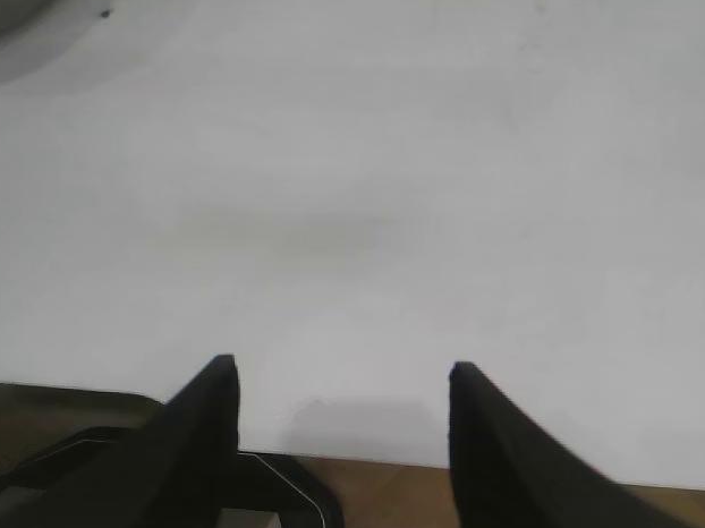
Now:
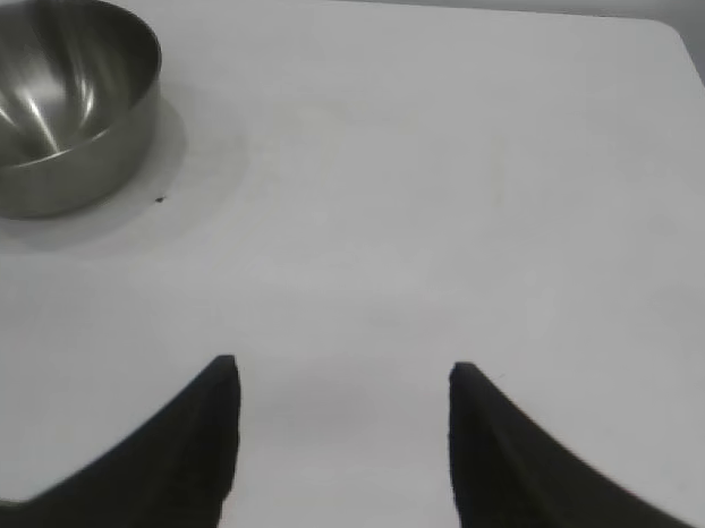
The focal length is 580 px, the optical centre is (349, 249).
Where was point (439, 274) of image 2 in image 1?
[449, 109]
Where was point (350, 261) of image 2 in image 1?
[341, 95]
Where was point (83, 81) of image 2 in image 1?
out of view
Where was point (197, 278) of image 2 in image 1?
[158, 124]
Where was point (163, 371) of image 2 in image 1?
[133, 241]
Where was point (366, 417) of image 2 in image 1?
[363, 288]
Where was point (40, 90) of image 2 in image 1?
out of view
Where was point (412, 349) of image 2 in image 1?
[414, 206]
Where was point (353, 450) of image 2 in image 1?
[349, 324]
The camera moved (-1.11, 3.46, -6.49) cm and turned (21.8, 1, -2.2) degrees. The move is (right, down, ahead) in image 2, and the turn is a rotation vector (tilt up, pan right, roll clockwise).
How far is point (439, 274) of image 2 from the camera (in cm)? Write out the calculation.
In image 1: (449, 109)
Lens distortion: small
With the camera's turn undone = (449, 109) rotated by (-21.8, -1, 2.2) degrees = (438, 337)
Parallax in y = 337 - 274 = 63 px
Pixels from centre = 337 - 249 = 88 px
Depth = (focal length * move down - pixels from centre * move ahead) / parallax = (580 * 3.46 - 88 * (-6.49)) / 63 = (2006.8 - (-571.12)) / 63 = 2577.92 / 63 = 40.9 cm
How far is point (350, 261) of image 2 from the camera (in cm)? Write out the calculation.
In image 1: (341, 95)
Lens distortion: small
With the camera's turn undone = (341, 95) rotated by (-21.8, -1, 2.2) degrees = (333, 319)
Parallax in y = 319 - 261 = 58 px
Pixels from centre = 319 - 249 = 70 px
Depth = (focal length * move down - pixels from centre * move ahead) / parallax = (580 * 3.46 - 70 * (-6.49)) / 58 = (2006.8 - (-454.3)) / 58 = 2461.1 / 58 = 42.4 cm
